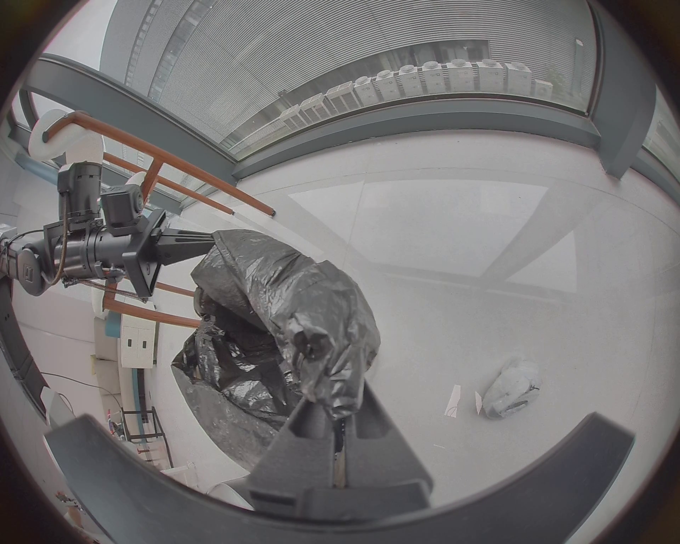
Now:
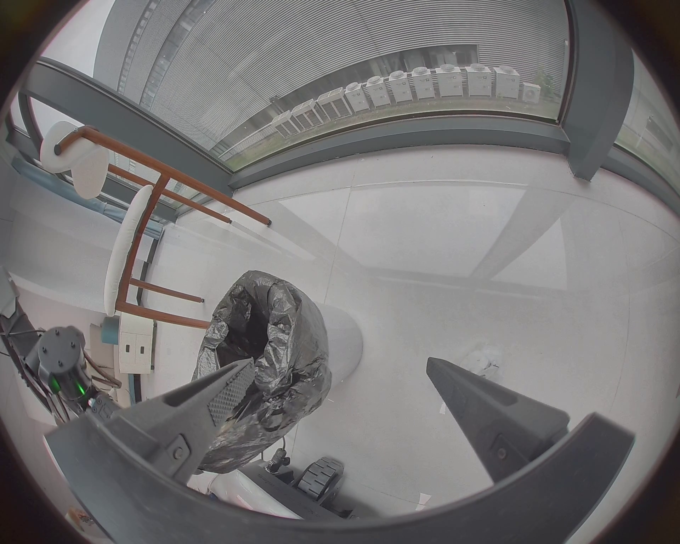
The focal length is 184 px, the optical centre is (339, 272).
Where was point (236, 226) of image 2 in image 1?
[239, 217]
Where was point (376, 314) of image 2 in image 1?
[393, 321]
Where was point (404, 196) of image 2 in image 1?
[427, 185]
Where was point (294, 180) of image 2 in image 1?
[301, 168]
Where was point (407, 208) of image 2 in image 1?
[431, 198]
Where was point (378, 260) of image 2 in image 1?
[397, 258]
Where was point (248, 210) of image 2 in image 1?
[252, 200]
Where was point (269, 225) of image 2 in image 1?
[273, 216]
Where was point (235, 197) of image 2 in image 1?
[238, 186]
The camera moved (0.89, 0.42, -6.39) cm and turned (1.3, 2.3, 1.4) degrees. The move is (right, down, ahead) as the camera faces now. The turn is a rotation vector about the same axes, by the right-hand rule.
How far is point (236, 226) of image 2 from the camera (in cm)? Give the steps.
Match in image 1: (239, 217)
Lens distortion: too large to triangulate
Depth ≈ 78.2 cm
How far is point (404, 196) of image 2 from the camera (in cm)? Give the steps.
Match in image 1: (427, 185)
Lens distortion: too large to triangulate
Depth ≈ 42.9 cm
